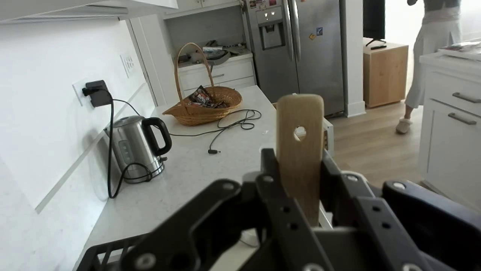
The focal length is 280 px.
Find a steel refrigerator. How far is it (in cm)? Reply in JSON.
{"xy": [293, 25], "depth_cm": 260.7}
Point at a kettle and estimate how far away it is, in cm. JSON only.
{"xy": [136, 148], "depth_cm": 84.0}
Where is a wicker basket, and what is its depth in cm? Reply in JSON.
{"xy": [192, 116], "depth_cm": 118.8}
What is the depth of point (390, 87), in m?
3.08
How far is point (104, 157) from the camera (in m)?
0.85
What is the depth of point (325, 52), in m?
2.80
